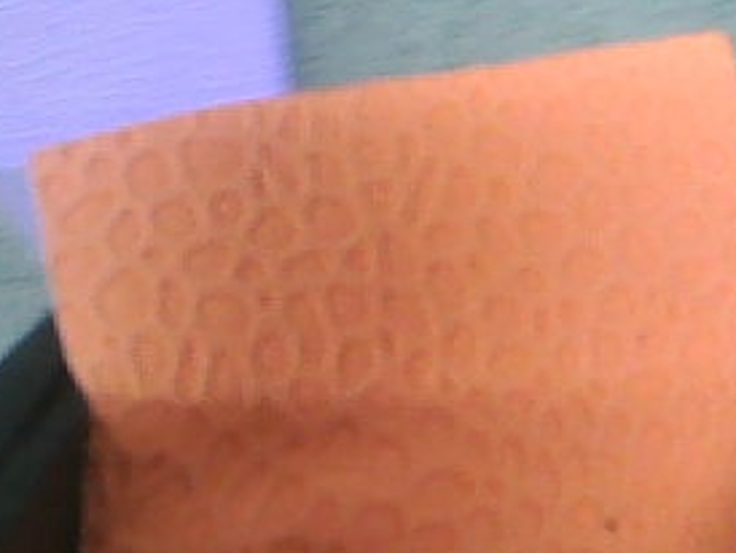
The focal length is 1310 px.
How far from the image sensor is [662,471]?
0.100 m

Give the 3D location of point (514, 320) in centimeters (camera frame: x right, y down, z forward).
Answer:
(1.1, 0.3, 10.1)

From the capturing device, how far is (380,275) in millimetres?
101

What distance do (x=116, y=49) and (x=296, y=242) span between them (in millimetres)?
169

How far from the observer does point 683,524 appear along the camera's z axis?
0.328 feet

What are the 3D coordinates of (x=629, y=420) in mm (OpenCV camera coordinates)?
(20, 11, 100)

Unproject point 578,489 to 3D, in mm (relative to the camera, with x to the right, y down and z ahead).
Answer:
(16, 15, 100)

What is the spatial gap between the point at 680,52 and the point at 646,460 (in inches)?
1.29

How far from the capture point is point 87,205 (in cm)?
10.1

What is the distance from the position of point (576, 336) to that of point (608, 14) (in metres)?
0.241

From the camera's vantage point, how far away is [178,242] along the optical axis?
101mm

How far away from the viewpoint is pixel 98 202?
0.332 ft

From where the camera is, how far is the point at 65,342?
0.101 m

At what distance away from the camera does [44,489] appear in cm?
9.1

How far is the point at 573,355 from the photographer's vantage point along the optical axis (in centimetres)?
10.1

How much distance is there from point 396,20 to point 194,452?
0.240 meters

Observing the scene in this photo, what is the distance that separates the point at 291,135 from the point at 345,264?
11 millimetres
